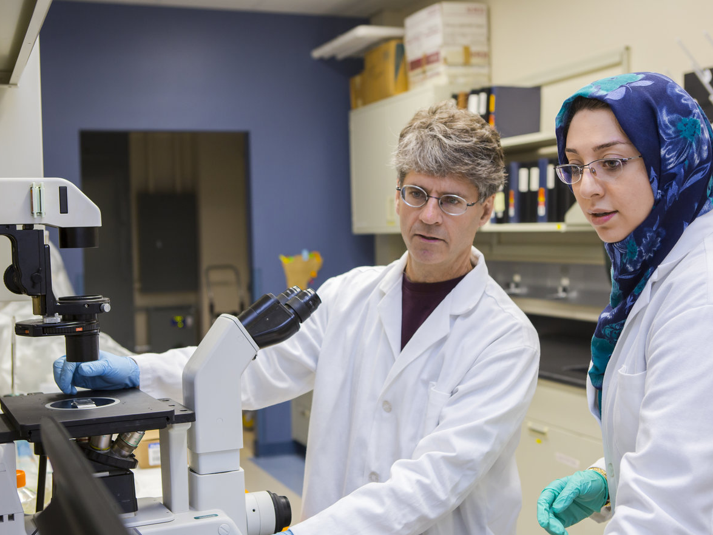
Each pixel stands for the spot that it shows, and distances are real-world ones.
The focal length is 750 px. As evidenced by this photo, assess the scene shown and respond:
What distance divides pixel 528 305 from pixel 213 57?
2.40 m

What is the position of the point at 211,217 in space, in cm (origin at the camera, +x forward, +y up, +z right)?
(710, 47, -137)

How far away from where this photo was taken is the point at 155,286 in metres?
6.78

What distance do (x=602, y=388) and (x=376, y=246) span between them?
3797 millimetres

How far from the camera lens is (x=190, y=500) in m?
1.08

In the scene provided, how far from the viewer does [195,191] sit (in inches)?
276

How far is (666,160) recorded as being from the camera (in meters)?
1.04

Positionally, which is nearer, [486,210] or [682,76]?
[486,210]

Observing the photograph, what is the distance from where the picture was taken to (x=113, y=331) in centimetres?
575

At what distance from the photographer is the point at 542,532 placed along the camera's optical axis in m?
2.80

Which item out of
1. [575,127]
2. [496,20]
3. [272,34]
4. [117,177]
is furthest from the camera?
[117,177]

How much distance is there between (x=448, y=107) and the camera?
1.45 meters

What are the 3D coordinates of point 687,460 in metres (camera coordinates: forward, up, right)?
(0.87, -0.23, 0.39)

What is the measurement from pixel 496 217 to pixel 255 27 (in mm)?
2081

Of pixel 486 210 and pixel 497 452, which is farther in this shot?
pixel 486 210

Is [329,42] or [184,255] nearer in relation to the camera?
[329,42]

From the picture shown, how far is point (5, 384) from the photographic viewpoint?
2927mm

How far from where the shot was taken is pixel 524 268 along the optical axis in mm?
3788

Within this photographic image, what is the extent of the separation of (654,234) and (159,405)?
2.46 ft

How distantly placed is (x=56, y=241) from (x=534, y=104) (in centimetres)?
262

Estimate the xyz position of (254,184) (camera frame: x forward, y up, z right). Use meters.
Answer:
(4.67, 0.51, -0.64)

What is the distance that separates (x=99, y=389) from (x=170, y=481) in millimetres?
327

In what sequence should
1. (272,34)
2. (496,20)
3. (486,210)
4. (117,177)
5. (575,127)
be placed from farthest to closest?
(117,177)
(272,34)
(496,20)
(486,210)
(575,127)
